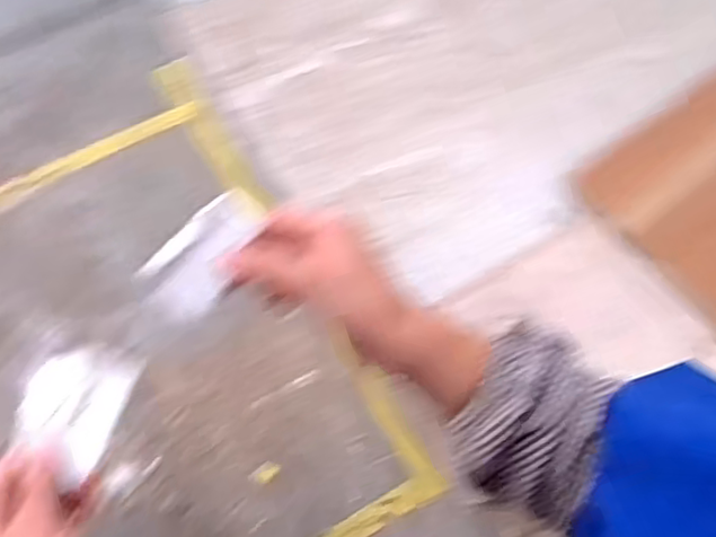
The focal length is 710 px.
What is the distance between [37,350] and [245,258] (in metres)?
1.287

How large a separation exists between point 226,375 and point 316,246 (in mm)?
1152

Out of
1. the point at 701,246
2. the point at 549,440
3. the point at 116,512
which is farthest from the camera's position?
the point at 116,512

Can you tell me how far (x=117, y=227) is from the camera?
1.610m

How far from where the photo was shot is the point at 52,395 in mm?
417

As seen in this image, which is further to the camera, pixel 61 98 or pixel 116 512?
pixel 61 98

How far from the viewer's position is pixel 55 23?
1.885 m

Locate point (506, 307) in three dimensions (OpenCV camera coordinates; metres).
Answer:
(0.140, 0.037, 0.672)

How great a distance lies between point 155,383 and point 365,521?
50.2cm

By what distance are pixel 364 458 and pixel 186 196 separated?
0.739 m

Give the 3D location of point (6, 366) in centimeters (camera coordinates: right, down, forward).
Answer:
(-74.0, 20.5, 149.8)

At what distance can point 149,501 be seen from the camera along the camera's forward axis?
1.348 m

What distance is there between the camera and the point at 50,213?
1.539m

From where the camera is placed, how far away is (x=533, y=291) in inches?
26.26

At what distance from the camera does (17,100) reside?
1901 millimetres

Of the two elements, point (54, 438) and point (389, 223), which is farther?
point (389, 223)

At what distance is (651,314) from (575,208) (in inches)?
4.64

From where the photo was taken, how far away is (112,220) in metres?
1.602

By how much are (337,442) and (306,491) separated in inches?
4.26

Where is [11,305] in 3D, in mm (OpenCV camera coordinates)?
(-732, 77, 1505)

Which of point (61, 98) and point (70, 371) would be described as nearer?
point (70, 371)

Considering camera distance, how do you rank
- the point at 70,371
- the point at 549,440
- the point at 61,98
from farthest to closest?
the point at 61,98 → the point at 70,371 → the point at 549,440

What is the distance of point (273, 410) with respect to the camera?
1.382m
